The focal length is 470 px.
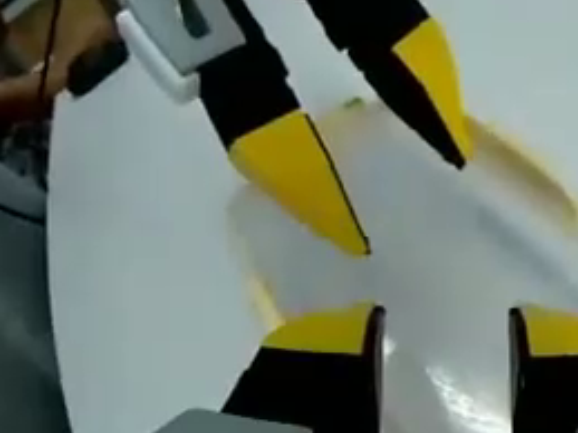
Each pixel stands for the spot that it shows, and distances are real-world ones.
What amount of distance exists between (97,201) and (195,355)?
0.196 meters

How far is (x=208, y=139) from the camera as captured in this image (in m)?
0.380

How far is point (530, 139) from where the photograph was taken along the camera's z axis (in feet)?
0.803

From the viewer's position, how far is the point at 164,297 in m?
0.300

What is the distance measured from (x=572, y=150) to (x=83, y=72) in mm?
556

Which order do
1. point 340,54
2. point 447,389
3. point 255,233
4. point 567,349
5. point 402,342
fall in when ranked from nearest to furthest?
1. point 567,349
2. point 447,389
3. point 402,342
4. point 255,233
5. point 340,54

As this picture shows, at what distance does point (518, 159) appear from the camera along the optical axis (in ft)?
0.789

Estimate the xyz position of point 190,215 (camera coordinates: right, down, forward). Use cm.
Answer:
(-7.0, 0.2, 33.4)

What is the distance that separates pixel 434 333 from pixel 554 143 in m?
0.130

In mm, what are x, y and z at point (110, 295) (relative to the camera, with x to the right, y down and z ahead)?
(-131, 61, 323)

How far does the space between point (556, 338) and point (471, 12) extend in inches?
13.04

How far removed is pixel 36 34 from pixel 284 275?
5.034 ft

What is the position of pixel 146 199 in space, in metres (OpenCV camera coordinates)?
(-0.115, -0.008, 0.368)

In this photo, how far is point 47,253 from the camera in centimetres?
39.1

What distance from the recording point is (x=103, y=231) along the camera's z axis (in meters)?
0.369

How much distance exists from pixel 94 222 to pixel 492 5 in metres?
0.382

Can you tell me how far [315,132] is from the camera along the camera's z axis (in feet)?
0.422

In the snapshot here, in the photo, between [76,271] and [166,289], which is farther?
[76,271]

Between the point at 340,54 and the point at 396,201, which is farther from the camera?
the point at 340,54

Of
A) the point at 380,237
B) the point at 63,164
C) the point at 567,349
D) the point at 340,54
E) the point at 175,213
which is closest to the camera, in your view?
the point at 567,349

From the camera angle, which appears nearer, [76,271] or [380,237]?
[380,237]

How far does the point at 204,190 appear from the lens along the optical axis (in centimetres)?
34.4

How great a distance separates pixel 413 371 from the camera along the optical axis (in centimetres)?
20.6
